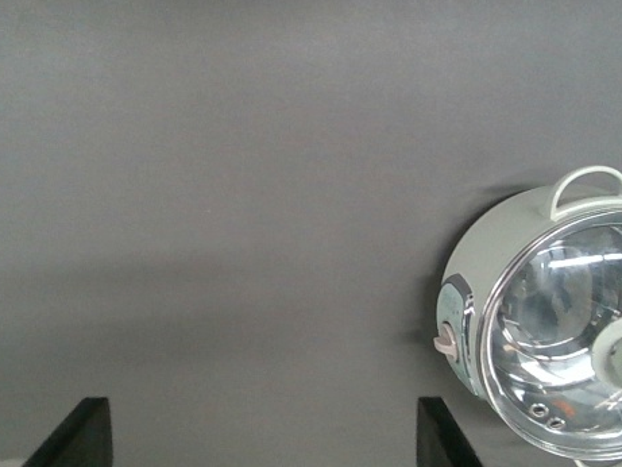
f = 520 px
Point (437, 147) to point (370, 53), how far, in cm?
12.3 cm
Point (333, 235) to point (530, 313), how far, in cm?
23.2 cm
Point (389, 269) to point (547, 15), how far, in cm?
31.0 cm
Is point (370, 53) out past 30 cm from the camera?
yep
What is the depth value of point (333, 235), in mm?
582 mm
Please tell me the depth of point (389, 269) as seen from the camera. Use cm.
59.4 cm
